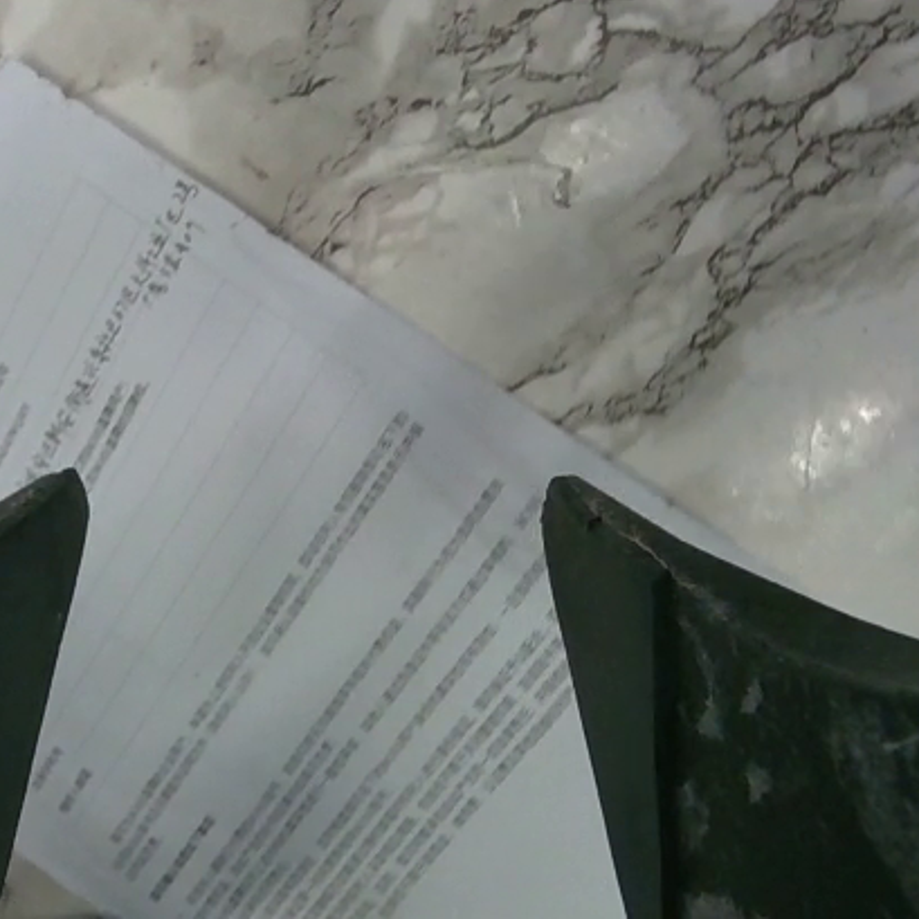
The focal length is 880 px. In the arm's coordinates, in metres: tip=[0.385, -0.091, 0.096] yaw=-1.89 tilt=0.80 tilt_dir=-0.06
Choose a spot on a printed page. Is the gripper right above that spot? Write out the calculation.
Printed page: at (315, 706)
Where the gripper would land: (404, 428)
Gap right in the image ≈ -0.027 m
Gap up in the image ≈ -0.080 m
Image right, in the arm's axes = (cos(yaw), sin(yaw)) = (cos(-1.89), sin(-1.89)) = (-0.314, -0.949)
Image up, in the arm's axes = (-sin(yaw), cos(yaw)) = (0.949, -0.314)
Move = gap right * image right + gap up * image up = -0.027 * (-0.314, -0.949) + (-0.080) * (0.949, -0.314) = (-0.067, 0.051) m
Target = tip + move = (0.385, -0.091) + (-0.067, 0.051) = (0.318, -0.040) m
Distance to move = sqrt((-0.067)^2 + 0.051^2) = 0.084 m
Lined up (within 0.02 m)? 0.084 >= 0.02, so no
